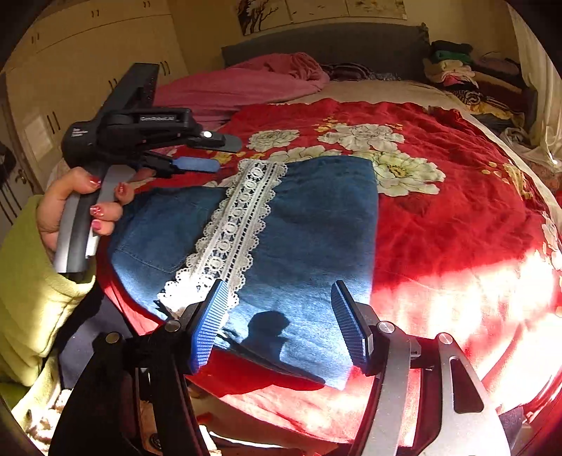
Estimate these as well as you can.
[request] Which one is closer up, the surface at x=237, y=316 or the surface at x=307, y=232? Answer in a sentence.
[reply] Checking the surface at x=237, y=316 against the surface at x=307, y=232, the one with less depth is the surface at x=237, y=316.
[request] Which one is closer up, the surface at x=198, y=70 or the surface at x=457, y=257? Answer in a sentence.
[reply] Checking the surface at x=198, y=70 against the surface at x=457, y=257, the one with less depth is the surface at x=457, y=257.
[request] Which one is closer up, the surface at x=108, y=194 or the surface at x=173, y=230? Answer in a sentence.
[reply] Checking the surface at x=108, y=194 against the surface at x=173, y=230, the one with less depth is the surface at x=108, y=194.
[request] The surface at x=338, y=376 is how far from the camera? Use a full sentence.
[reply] The camera's distance to the surface at x=338, y=376 comes out to 4.6 in.
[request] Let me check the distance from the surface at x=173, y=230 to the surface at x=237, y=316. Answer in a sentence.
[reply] As the crow flies, the surface at x=173, y=230 to the surface at x=237, y=316 is 5.9 in.
